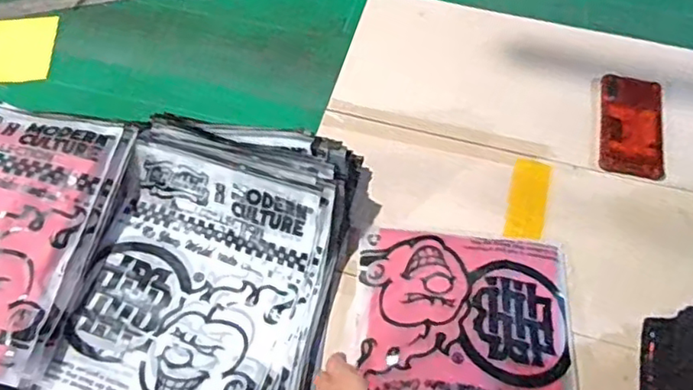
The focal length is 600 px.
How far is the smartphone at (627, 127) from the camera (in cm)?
80.7
